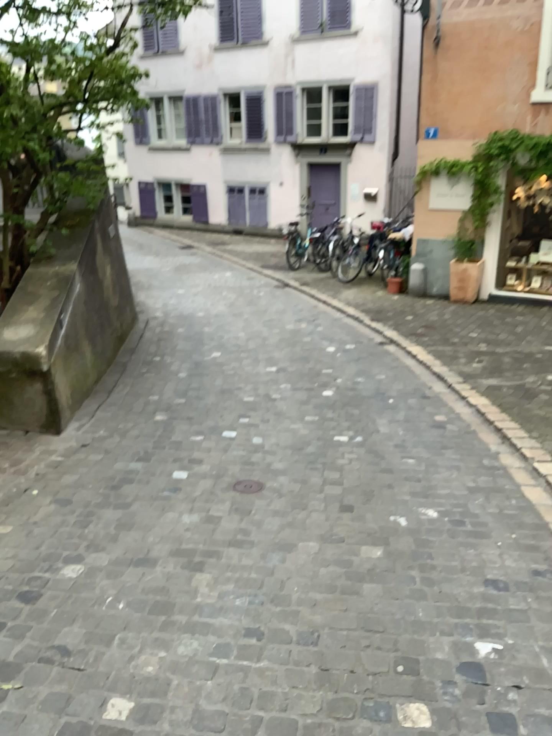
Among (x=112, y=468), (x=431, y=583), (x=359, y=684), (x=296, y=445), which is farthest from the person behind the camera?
(x=296, y=445)

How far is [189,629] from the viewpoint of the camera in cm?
224

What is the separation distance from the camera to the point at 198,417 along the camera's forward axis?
434cm

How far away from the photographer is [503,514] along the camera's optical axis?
10.2 feet

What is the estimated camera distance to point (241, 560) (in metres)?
2.68

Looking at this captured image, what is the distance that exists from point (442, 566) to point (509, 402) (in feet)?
7.54

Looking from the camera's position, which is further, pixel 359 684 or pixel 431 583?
pixel 431 583

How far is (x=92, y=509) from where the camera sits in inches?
122

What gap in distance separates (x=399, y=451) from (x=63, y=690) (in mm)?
2476

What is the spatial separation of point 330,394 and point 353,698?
2.96 m

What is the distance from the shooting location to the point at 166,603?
2.38 metres

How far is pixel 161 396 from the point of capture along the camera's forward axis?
462 centimetres

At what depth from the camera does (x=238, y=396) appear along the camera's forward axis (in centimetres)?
469

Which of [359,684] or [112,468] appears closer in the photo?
[359,684]

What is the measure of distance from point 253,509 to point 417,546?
0.83 meters

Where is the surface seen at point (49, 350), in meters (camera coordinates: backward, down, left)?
(-3.97, -0.06, 1.46)

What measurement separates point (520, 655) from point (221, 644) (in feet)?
3.38

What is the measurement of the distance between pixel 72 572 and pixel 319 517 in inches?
46.4

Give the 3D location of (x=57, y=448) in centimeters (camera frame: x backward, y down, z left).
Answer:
(-384, 55, 136)

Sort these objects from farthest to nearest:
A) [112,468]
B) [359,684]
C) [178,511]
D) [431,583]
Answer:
[112,468] > [178,511] > [431,583] > [359,684]

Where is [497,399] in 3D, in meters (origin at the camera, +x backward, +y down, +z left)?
(-4.67, 0.30, -1.69)

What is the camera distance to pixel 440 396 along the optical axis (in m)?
4.72
